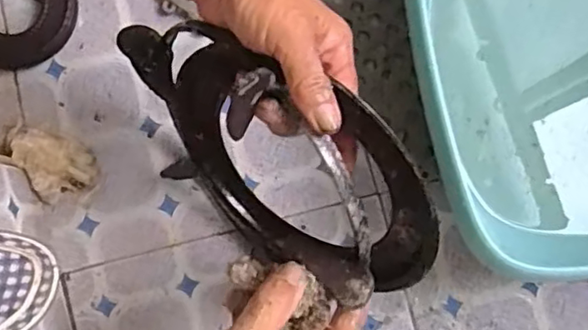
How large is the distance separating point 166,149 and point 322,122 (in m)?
0.259

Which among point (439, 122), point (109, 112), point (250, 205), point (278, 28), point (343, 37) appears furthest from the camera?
point (109, 112)

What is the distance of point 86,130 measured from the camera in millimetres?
566

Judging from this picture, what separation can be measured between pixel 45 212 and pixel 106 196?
5.8 cm

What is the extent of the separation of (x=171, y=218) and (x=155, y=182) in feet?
0.121

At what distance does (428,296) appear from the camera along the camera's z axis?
56.2cm

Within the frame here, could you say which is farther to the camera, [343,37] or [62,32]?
[62,32]

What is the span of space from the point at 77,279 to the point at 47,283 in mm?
126

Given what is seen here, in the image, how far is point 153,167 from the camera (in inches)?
22.23

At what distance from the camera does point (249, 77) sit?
0.329 metres

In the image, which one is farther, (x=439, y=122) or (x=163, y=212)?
(x=163, y=212)

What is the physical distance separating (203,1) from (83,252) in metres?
0.295

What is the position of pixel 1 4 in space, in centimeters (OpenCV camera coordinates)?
(-27.9, -15.3, 57.7)

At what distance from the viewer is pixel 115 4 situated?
58.3 cm

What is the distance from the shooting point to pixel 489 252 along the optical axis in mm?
454

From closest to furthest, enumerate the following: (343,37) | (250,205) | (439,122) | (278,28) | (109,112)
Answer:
(278,28), (343,37), (439,122), (250,205), (109,112)

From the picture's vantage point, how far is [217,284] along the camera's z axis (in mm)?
556

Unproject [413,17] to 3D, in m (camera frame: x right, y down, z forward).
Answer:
(0.091, -0.113, 0.469)

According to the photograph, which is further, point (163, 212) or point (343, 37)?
point (163, 212)

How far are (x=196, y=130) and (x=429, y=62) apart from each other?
0.189 m

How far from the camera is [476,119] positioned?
1.836 ft

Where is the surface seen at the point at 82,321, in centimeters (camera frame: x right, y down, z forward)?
(-19.0, 14.0, 55.0)

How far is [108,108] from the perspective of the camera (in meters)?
0.569
